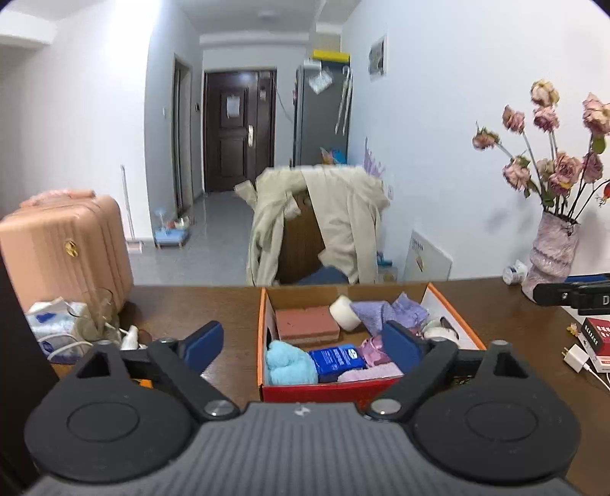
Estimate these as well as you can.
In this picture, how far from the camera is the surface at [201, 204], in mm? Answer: About 3932 mm.
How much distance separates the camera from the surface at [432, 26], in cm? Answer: About 100.0 cm.
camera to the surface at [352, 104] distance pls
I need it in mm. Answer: About 2534 mm.
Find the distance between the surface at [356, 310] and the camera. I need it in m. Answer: About 0.475 m.
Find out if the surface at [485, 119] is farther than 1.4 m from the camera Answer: Nope.
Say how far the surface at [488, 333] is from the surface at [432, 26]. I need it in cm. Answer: About 146.3 cm.
